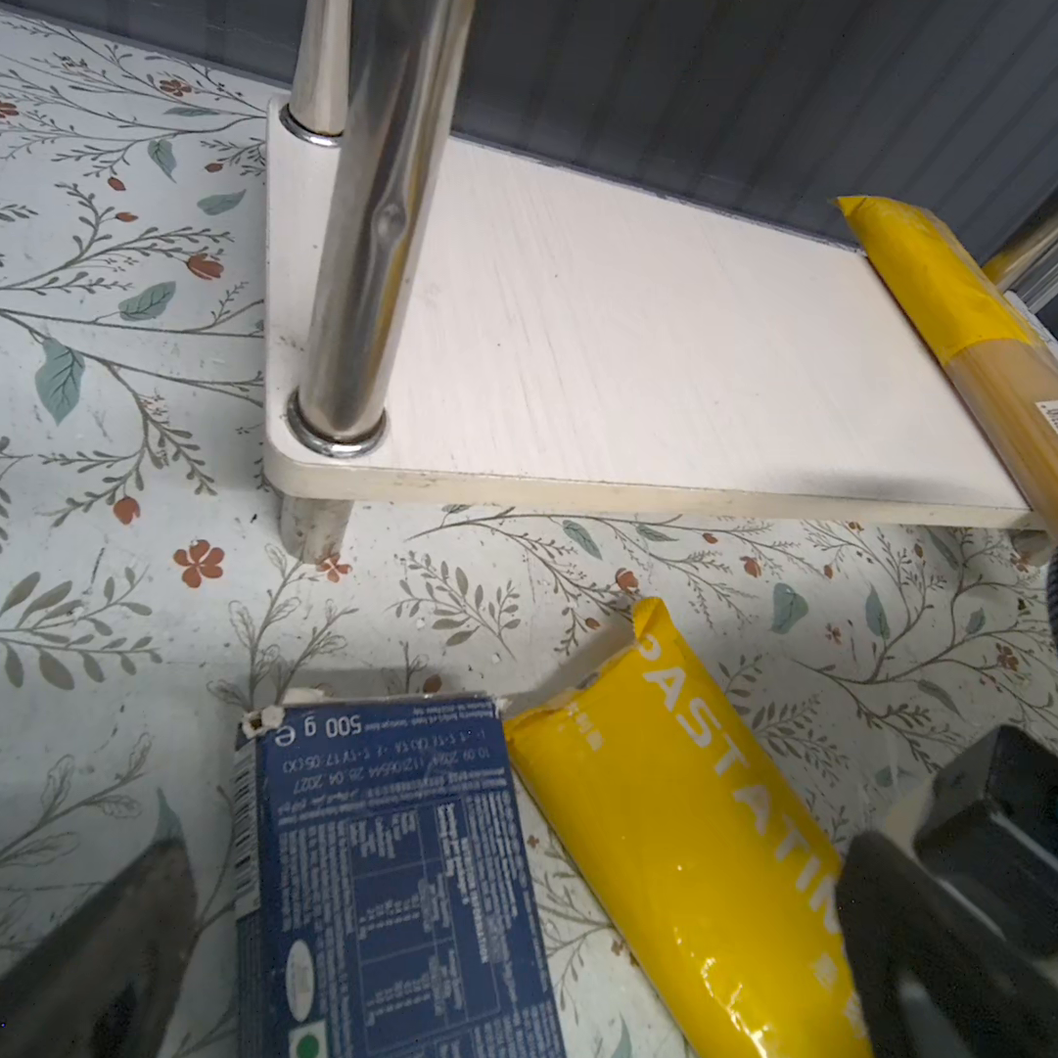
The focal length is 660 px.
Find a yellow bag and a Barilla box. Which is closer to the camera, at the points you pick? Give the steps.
Yellow bag: at (702, 851), depth ≈ 20.8 cm
Barilla box: at (389, 929), depth ≈ 16.2 cm
Comparison: 16.2 < 20.8
Closer: Barilla box
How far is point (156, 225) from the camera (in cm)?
31.1
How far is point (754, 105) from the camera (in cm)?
54.9
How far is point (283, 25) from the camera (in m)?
0.438
